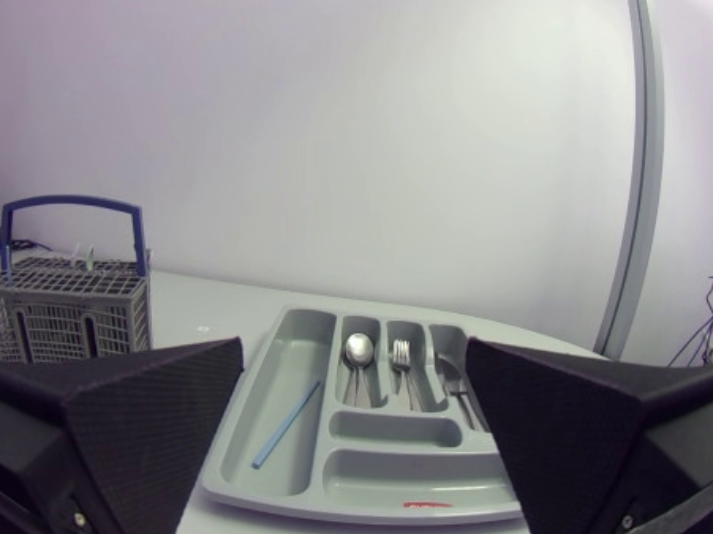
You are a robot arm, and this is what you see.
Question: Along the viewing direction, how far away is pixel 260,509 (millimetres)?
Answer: 213 mm

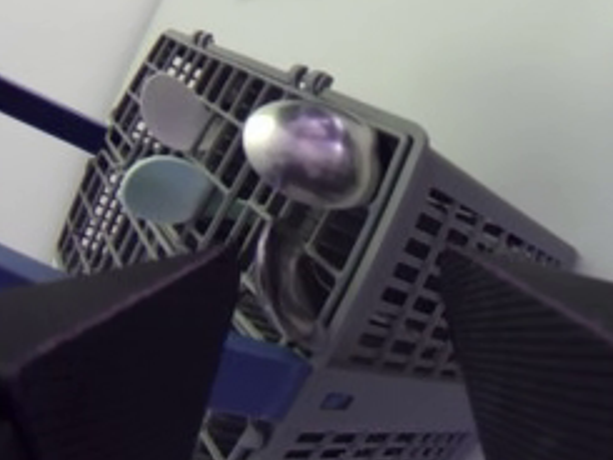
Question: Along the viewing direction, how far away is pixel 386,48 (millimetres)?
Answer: 340 mm

